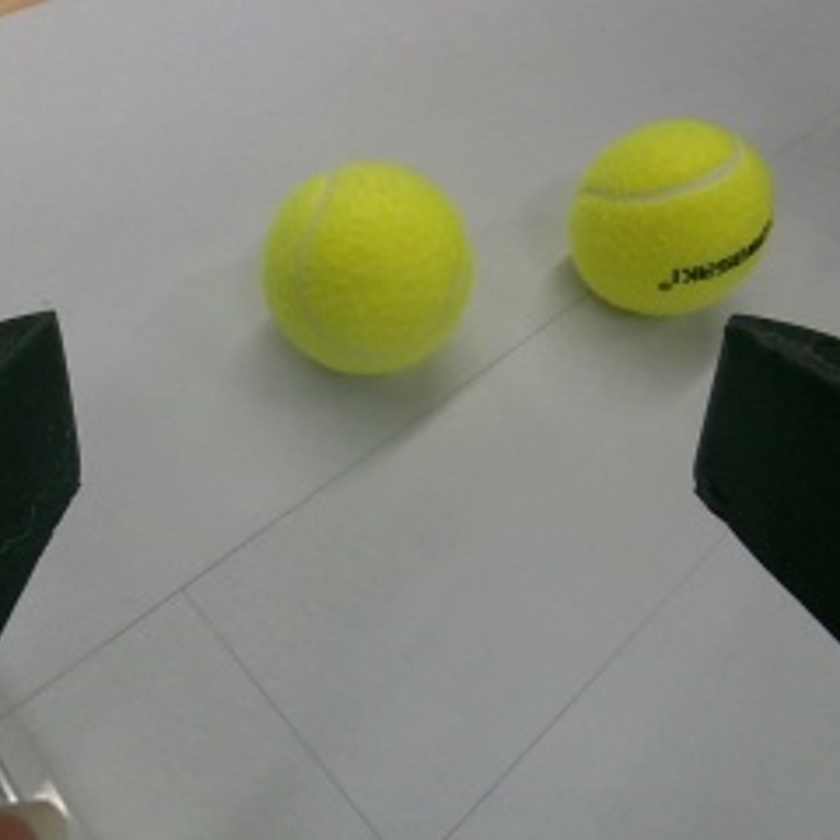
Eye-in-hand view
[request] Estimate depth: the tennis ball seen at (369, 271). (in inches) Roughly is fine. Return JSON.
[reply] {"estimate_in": 8}
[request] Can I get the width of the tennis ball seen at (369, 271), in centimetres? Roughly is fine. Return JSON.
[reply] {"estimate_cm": 6}
